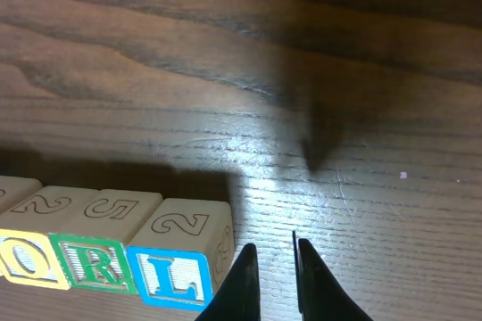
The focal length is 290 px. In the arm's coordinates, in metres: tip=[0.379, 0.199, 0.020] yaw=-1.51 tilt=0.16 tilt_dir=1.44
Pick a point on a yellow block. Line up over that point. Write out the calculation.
Yellow block: at (20, 249)
Going straight down, the gripper lands at: (278, 216)
Error right in the image ≈ -0.094 m
Error up in the image ≈ -0.005 m
Image right, in the arm's axes = (cos(yaw), sin(yaw)) = (cos(-1.51), sin(-1.51)) = (0.061, -0.998)
Image up, in the arm's axes = (-sin(yaw), cos(yaw)) = (0.998, 0.061)
Move = error right × image right + error up × image up = -0.094 × (0.061, -0.998) + (-0.005) × (0.998, 0.061) = (-0.011, 0.094) m
New position = tip + move = (0.379, 0.199) + (-0.011, 0.094) = (0.368, 0.293) m
Length of the move = √((-0.011)² + 0.094²) = 0.095 m
Lined up to begin with (within 0.02 m)? 0.095 ≥ 0.02, so no
